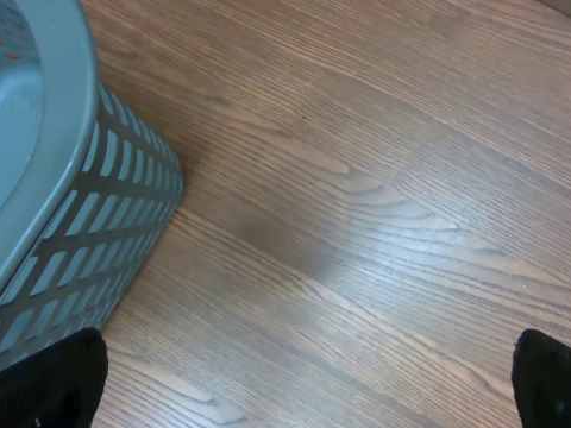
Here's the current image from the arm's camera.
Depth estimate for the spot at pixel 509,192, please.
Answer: 39.4 cm
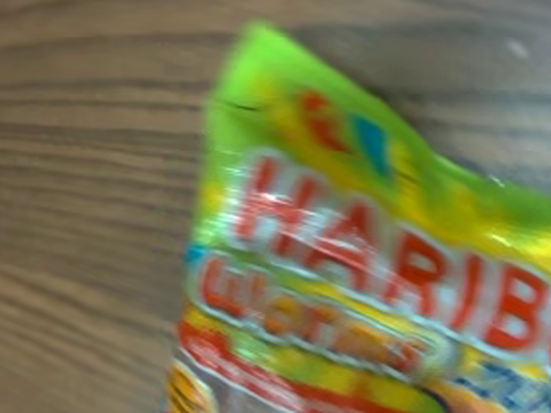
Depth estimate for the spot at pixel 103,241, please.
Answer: 20.8 cm
